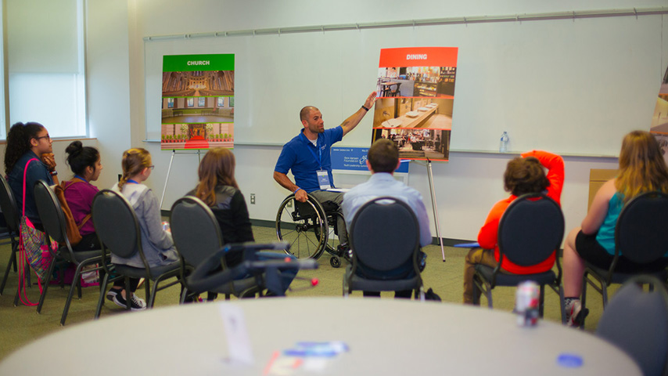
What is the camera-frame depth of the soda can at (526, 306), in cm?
159.9
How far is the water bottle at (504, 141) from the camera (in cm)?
576.6
